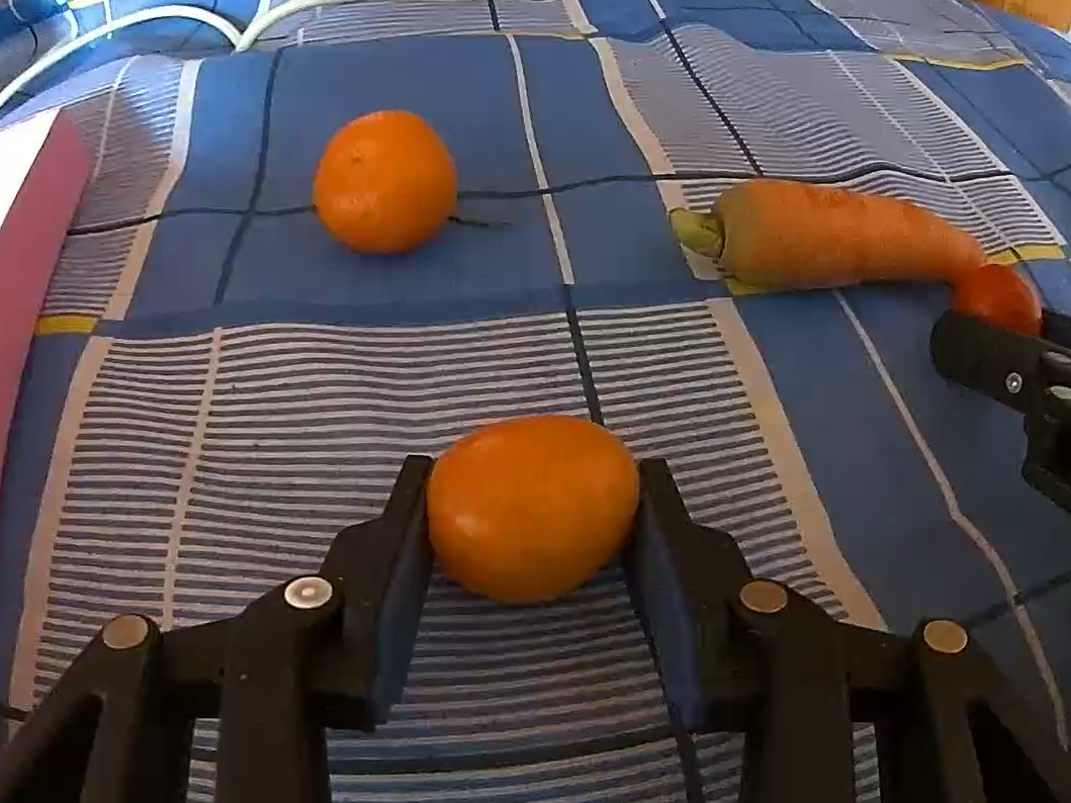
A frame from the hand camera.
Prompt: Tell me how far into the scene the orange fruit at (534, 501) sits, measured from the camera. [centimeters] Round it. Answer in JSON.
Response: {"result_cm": 9}

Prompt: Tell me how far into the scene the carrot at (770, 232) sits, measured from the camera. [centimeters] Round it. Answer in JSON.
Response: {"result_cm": 15}

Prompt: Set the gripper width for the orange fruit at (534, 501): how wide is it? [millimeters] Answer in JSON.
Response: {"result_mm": 36}

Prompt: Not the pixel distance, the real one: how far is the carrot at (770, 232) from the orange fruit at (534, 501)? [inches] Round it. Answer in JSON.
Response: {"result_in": 4}

